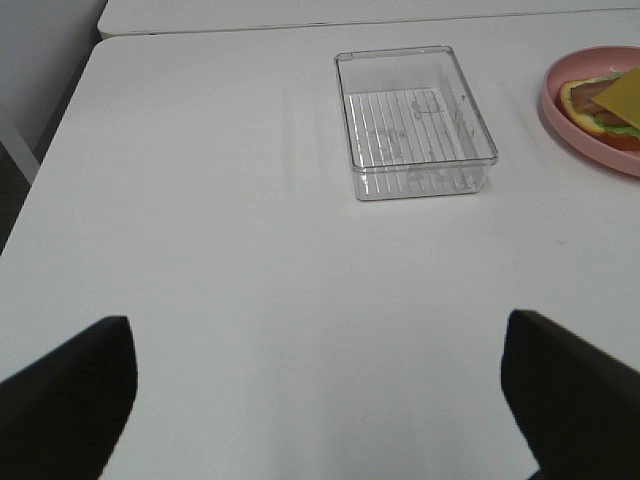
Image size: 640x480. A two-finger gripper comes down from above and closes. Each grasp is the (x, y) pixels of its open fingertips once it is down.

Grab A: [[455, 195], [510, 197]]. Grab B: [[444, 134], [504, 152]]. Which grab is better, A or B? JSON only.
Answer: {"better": "B", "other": "misses"}

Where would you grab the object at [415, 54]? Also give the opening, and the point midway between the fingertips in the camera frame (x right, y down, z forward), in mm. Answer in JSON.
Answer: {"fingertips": [[441, 122], [489, 122]], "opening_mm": 49, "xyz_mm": [155, -100, 521]}

